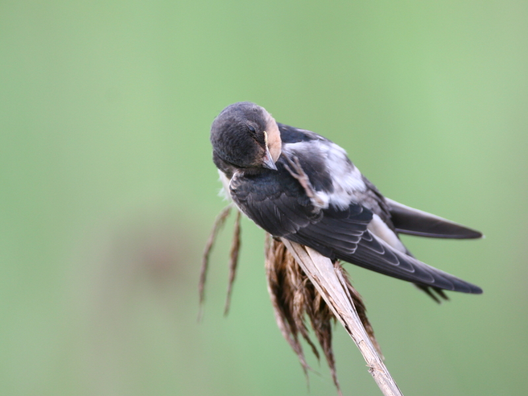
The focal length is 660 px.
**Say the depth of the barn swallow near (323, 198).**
0.255 meters

